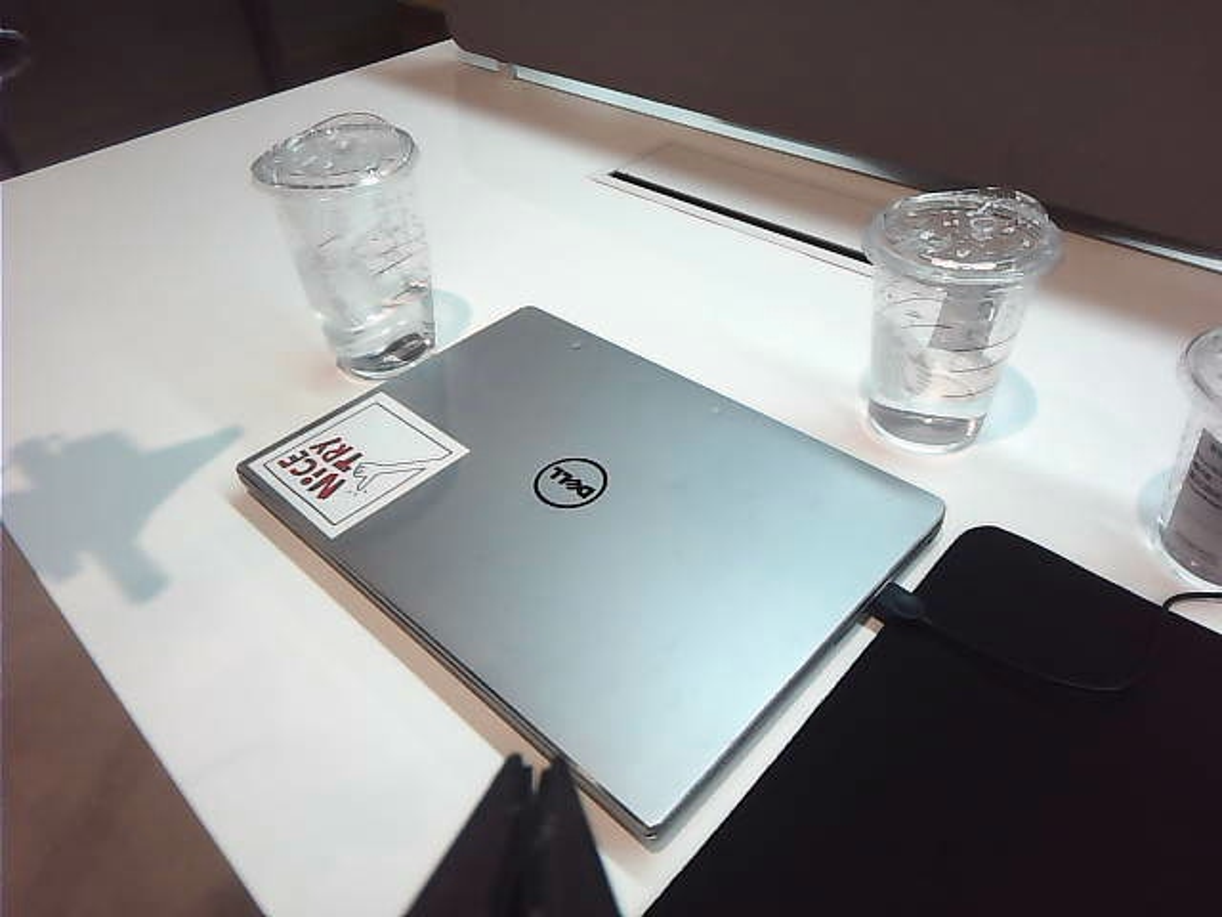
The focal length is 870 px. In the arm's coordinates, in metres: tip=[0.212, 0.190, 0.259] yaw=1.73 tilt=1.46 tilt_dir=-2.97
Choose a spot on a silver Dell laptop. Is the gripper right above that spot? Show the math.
Silver Dell laptop: at (631, 554)
Where the gripper would land: below the picture
Offset right in the picture ≈ 0.001 m
Offset up in the picture ≈ 0.256 m
Picture right, in the arm's axes = (cos(yaw), sin(yaw)) = (cos(1.73), sin(1.73)) = (-0.159, 0.987)
Picture up, in the arm's axes = (-sin(yaw), cos(yaw)) = (-0.987, -0.159)
Move = offset right × picture right + offset up × picture up = 0.001 × (-0.159, 0.987) + 0.256 × (-0.987, -0.159) = (-0.253, -0.040) m
Goal = tip + move = (0.212, 0.190) + (-0.253, -0.040) = (-0.041, 0.150) m
Distance to move = √((-0.253)² + (-0.040)²) = 0.256 m
Lined up (within 0.02 m)? 0.256 ≥ 0.02, so no
